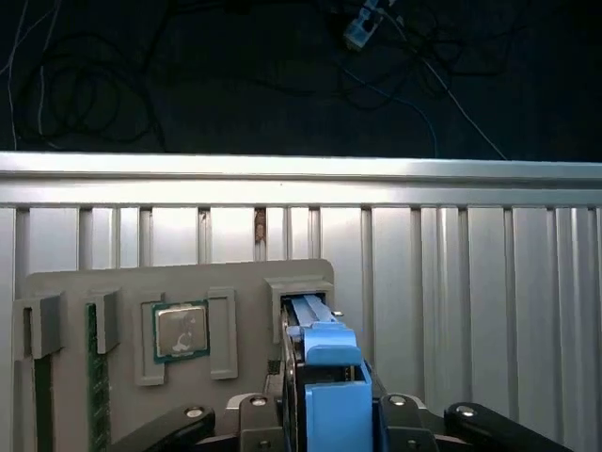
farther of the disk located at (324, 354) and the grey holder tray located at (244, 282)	The grey holder tray
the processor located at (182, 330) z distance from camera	24.4 centimeters
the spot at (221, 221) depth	26.6 centimeters
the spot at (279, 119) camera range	112.8 centimeters
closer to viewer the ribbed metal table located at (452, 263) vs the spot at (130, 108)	The ribbed metal table located at (452, 263)
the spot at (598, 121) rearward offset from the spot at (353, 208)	101.6 centimeters
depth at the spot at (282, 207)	27.4 centimeters
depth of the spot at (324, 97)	115.3 centimeters
